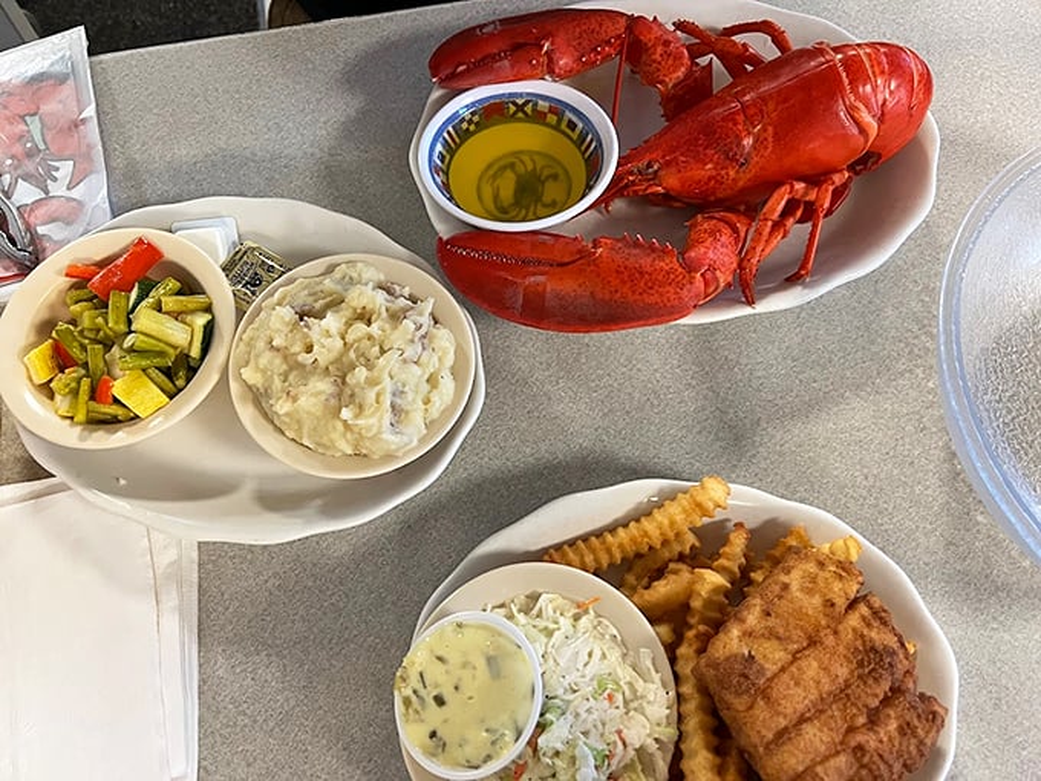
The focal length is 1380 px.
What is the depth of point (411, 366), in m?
0.686
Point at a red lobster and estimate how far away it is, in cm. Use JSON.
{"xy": [688, 161], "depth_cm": 77.6}
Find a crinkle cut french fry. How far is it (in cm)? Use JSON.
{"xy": [645, 529], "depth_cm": 68.7}
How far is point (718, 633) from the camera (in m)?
0.655
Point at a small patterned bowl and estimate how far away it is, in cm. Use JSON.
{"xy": [518, 155], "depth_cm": 77.7}
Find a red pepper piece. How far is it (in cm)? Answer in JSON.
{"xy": [126, 268], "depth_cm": 71.7}
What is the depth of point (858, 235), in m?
0.773
